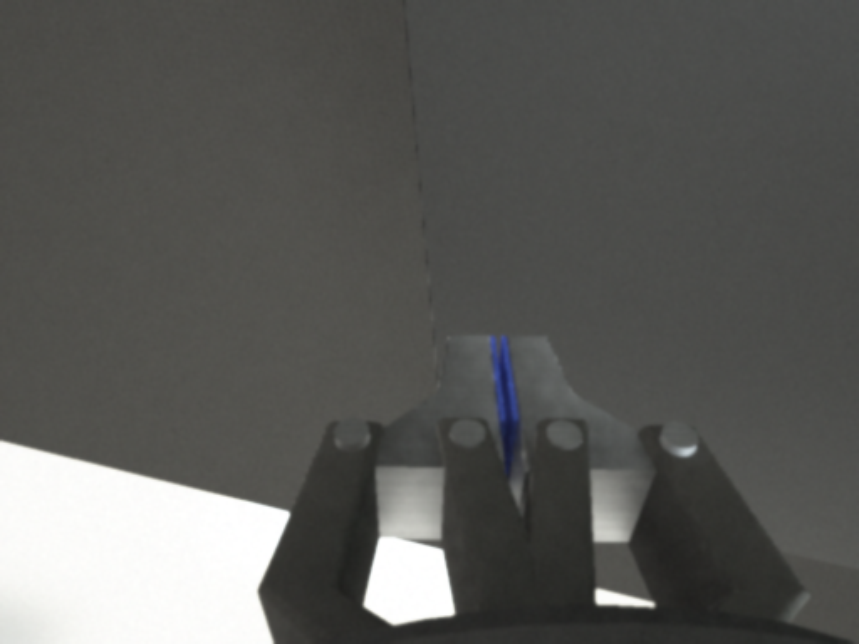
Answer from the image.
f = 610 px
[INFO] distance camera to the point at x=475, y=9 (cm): 37
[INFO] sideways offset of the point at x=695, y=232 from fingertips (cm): right by 20
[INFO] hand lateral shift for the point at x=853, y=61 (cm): right by 23
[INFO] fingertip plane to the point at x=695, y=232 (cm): 34
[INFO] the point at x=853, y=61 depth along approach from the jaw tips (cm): 29
